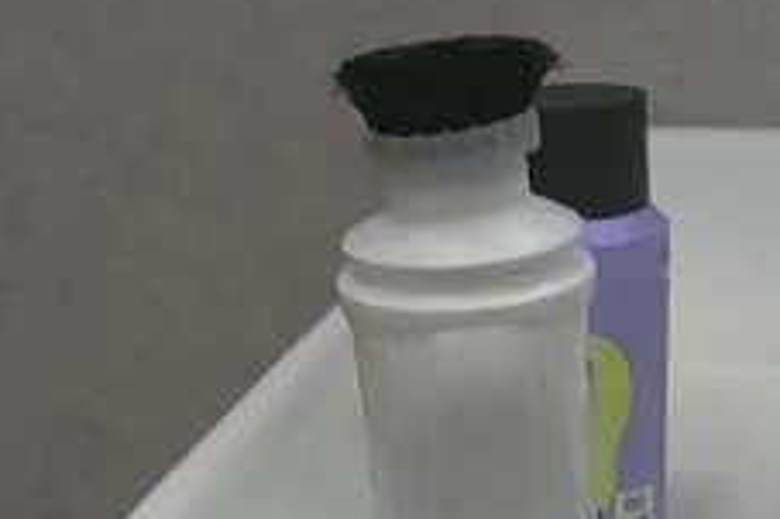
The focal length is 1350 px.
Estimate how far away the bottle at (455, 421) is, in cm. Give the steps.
Real span ≈ 3.5 cm
Edges: (364, 423), (584, 419)
Apparent span = √((584 - 364)² + (423 - 419)²) = 220 px
Distance from the camera = focal length · real span / apparent span = 1350 · 3.5 / 220 = 21.5 cm
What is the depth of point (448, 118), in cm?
19.5
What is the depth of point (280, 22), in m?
0.554
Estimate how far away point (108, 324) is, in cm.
61.8
